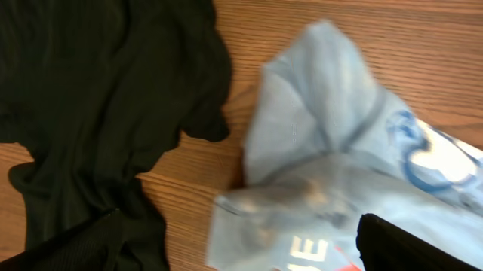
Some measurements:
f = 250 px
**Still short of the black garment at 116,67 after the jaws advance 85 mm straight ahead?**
Yes.

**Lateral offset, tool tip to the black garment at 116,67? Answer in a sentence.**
For the fingers to line up with the black garment at 116,67, the hand should shift 13.0 cm to the left.

